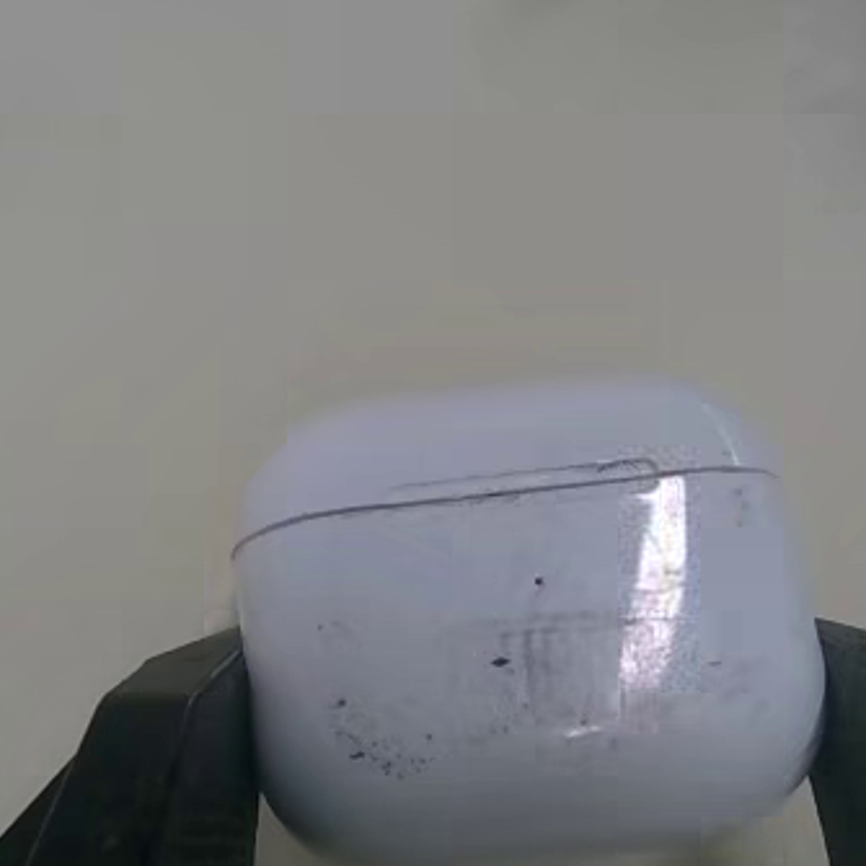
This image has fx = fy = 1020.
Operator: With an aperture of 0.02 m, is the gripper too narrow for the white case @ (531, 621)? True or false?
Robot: True
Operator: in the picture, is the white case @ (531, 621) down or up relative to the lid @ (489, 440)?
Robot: down
